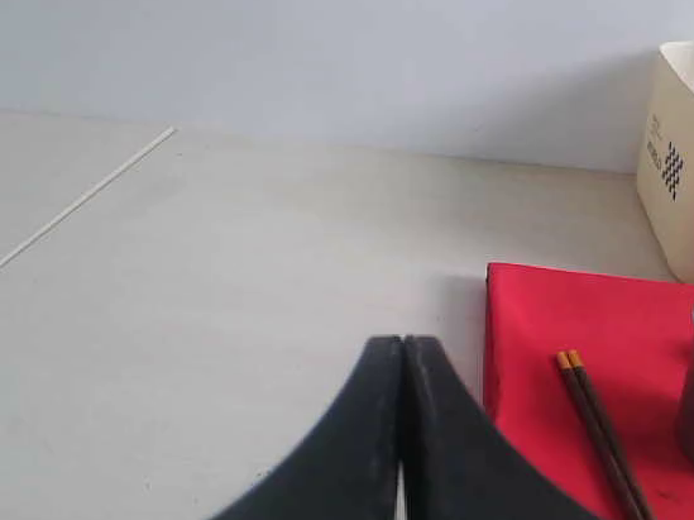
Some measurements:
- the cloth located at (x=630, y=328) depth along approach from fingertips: 0.248 m
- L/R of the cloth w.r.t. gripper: right
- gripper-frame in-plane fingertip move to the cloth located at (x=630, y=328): 0.144 m to the right, 0.136 m down
